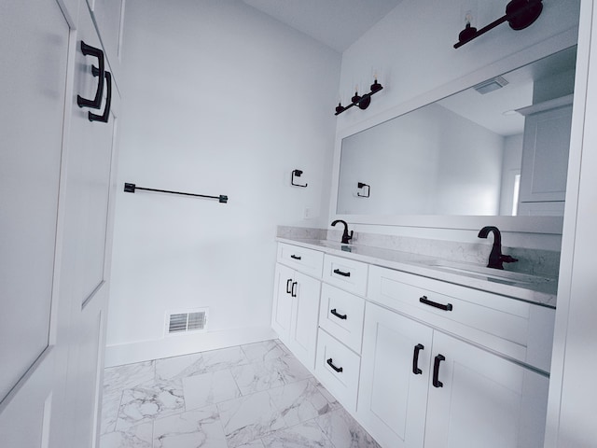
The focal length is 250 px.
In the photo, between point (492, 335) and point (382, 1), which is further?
point (382, 1)

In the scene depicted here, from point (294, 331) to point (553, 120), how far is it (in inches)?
71.2

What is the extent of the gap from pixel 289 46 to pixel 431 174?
5.49 feet

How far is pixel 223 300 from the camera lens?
6.57ft

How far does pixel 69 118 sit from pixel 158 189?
148 centimetres

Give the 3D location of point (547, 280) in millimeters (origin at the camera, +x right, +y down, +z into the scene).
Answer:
(964, 219, 978)

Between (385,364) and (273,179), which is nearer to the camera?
(385,364)

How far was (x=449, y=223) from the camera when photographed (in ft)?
4.72

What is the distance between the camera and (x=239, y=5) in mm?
2004

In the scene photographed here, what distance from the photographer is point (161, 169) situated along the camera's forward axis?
1777 mm

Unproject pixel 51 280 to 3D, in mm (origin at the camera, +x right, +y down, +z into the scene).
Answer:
(-395, 90, 404)

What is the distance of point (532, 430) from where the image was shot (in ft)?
2.19

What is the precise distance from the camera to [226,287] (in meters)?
2.01

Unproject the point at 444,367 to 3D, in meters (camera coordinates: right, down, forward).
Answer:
(0.51, 0.50, 0.88)

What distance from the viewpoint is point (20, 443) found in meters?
0.31

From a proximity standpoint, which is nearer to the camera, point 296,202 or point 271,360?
point 271,360

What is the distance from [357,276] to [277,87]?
178cm

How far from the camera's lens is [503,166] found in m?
1.25

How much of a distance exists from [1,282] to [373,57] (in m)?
2.52

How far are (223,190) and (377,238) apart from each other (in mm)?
1255

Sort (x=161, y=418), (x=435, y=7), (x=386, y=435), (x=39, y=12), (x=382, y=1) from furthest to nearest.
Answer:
(x=382, y=1), (x=435, y=7), (x=161, y=418), (x=386, y=435), (x=39, y=12)

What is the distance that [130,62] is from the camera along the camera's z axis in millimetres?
1673

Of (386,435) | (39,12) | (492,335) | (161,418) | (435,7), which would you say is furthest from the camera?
(435,7)
